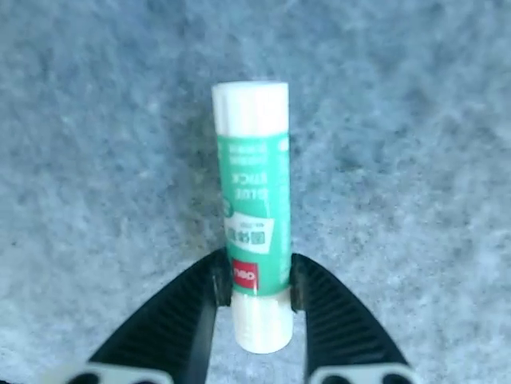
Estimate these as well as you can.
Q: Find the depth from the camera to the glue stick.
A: around 9.2 centimetres
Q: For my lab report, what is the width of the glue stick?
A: around 2.0 centimetres
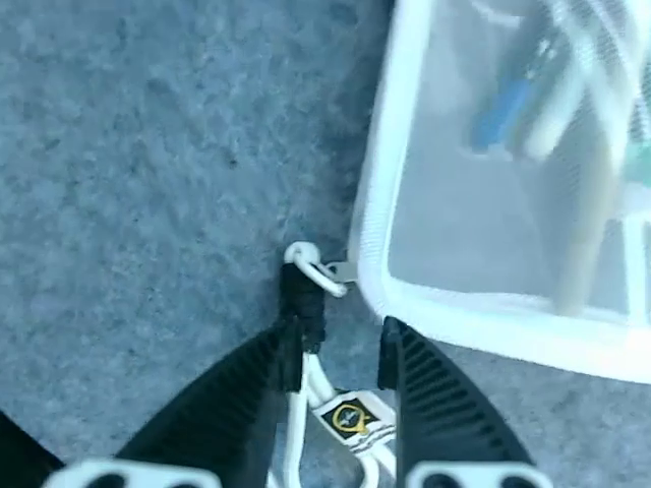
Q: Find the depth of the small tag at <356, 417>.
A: around 16.9 centimetres
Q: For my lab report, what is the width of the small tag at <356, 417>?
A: around 2.7 centimetres
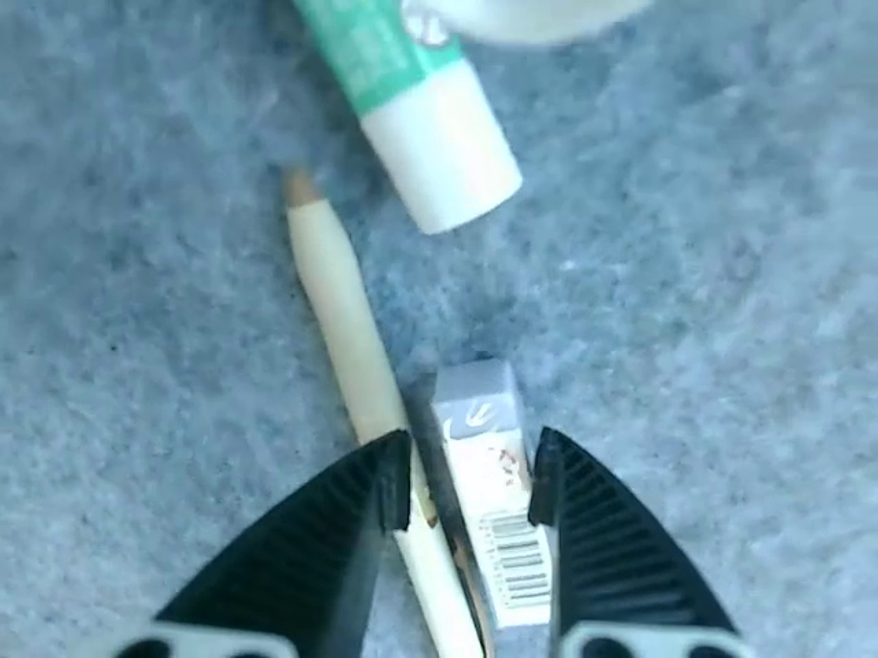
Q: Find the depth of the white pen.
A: around 11.5 centimetres
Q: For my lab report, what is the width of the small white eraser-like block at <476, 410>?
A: around 1.4 centimetres
